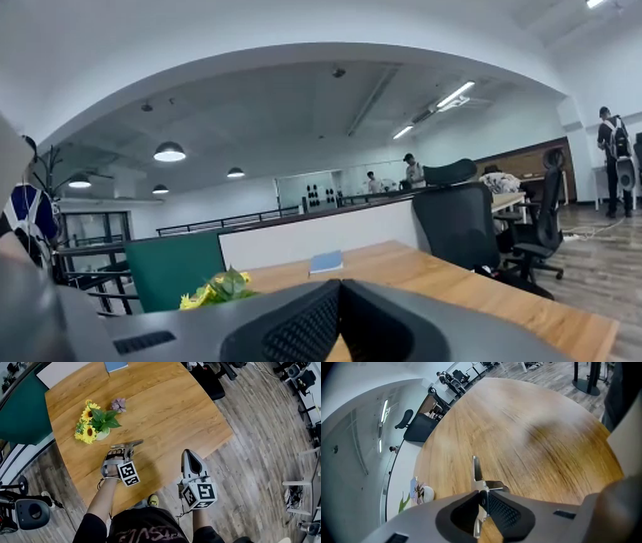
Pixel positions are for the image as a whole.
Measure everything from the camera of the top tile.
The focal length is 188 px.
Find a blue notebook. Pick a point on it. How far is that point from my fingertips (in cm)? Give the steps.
Where the fingertips would meet: pixel (329, 276), depth ≈ 10.7 cm
Blue notebook: pixel (325, 262), depth ≈ 82.4 cm
Forward = object depth − fingertip depth = 82.4 − 10.7 = 71.7 cm
Right of the fingertips ≈ -6.4 cm
Down from the fingertips ≈ 28.5 cm
Straight-line distance = √(forward² + right² + down²) = √(71.7² + (-6.4)² + 28.5²) = 77.4 cm
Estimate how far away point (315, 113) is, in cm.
494.1
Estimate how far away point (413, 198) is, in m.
1.077
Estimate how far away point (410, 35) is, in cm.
127.7
